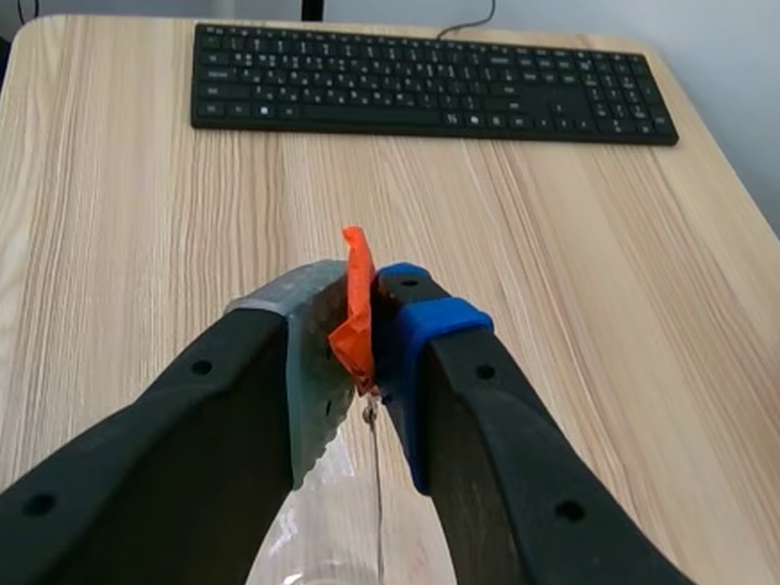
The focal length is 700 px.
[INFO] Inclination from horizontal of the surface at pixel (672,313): 0°
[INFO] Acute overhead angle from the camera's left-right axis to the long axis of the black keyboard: 7°
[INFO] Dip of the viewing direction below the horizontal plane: 53°
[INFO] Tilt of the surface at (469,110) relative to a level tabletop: 5°
